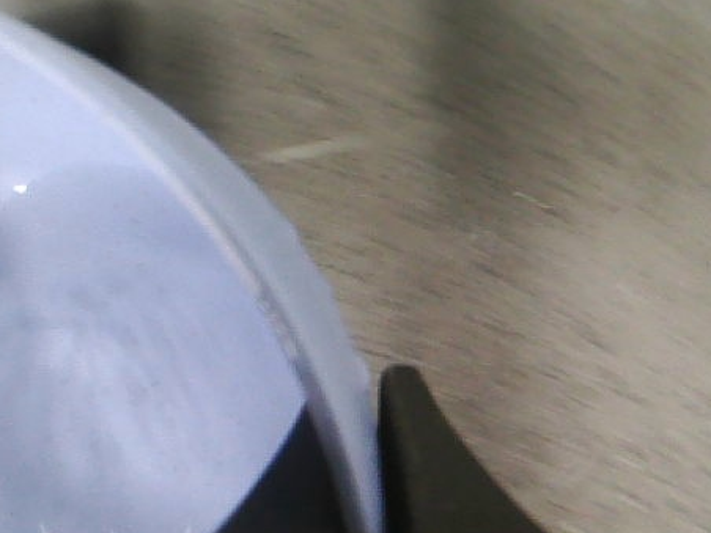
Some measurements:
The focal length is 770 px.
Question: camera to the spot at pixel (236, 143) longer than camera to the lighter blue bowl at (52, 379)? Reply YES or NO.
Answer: YES

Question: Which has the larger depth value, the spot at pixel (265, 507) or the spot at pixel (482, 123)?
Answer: spot at pixel (482, 123)

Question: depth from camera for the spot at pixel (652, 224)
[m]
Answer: 0.232

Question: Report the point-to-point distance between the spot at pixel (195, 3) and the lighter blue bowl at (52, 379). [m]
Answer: 0.191

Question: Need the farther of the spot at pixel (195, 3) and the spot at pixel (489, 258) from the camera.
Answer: spot at pixel (195, 3)

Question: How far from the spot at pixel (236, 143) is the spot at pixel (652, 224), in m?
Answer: 0.151

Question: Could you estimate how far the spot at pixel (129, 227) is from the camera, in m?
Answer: 0.150

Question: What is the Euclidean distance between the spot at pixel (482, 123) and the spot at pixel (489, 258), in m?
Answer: 0.047

